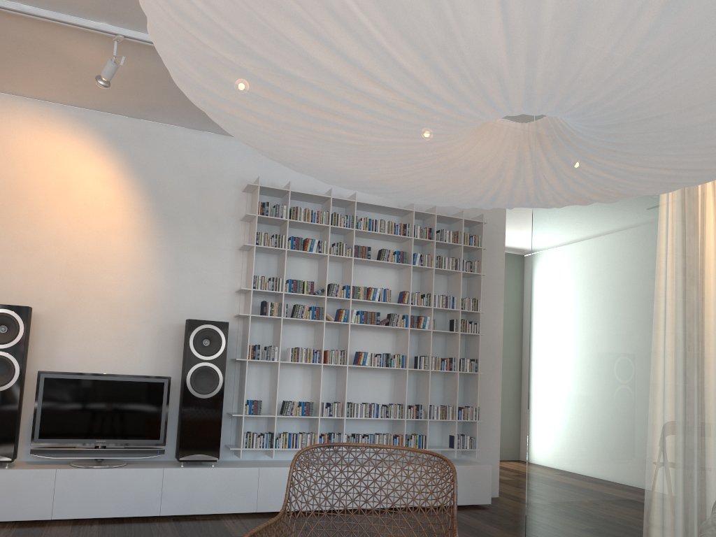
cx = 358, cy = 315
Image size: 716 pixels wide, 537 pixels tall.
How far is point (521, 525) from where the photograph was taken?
14.4 feet

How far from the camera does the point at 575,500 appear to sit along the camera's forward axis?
8.59 feet

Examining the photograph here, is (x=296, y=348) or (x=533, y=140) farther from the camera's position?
(x=296, y=348)

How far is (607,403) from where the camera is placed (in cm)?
250

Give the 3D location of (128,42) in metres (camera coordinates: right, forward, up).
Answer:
(-1.29, 3.46, 1.53)

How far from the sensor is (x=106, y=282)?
437cm

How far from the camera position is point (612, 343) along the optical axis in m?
2.50

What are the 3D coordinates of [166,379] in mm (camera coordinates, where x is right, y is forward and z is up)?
(-1329, 4280, -445)

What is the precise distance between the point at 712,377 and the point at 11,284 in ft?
13.4

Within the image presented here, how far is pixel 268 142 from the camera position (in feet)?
4.36

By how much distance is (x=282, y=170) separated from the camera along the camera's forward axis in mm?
4915

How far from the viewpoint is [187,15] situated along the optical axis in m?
0.96

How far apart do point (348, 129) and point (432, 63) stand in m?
0.28

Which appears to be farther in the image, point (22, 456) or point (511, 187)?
point (22, 456)

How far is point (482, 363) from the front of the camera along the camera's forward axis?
548 centimetres

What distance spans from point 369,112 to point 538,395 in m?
2.13

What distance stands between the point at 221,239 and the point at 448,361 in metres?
2.07

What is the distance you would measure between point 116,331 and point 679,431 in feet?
11.8

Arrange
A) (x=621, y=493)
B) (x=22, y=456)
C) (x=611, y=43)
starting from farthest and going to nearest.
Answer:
(x=22, y=456) > (x=621, y=493) > (x=611, y=43)

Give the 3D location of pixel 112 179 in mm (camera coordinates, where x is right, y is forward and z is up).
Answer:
(-1760, 4428, 971)

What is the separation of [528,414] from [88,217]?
10.7 feet

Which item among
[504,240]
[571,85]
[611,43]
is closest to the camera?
[611,43]

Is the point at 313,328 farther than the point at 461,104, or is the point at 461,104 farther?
the point at 313,328
